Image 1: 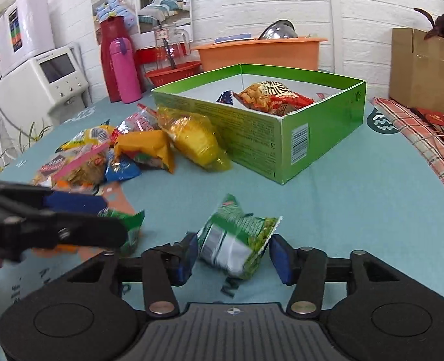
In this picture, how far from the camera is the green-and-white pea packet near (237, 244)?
12.7cm
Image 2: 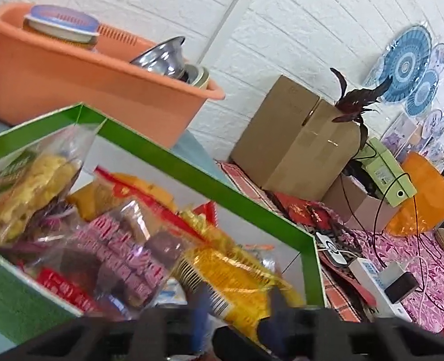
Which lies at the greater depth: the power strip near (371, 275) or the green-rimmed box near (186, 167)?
the power strip
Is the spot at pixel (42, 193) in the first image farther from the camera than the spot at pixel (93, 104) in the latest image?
no
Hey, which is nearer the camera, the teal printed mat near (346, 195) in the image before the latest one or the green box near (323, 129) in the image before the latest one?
the teal printed mat
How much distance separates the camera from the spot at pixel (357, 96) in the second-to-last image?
27.0cm
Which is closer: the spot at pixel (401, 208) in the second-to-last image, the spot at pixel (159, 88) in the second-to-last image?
the spot at pixel (401, 208) in the second-to-last image
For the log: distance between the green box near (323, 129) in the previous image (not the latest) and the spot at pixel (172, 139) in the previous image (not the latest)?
16.5cm
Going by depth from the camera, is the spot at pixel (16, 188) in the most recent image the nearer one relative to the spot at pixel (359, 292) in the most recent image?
yes
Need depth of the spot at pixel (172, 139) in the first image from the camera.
26.1cm
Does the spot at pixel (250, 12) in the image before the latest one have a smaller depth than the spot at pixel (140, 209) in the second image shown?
no
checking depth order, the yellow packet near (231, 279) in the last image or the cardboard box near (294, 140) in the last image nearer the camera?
the yellow packet
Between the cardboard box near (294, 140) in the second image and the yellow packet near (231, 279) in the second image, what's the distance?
55.8cm
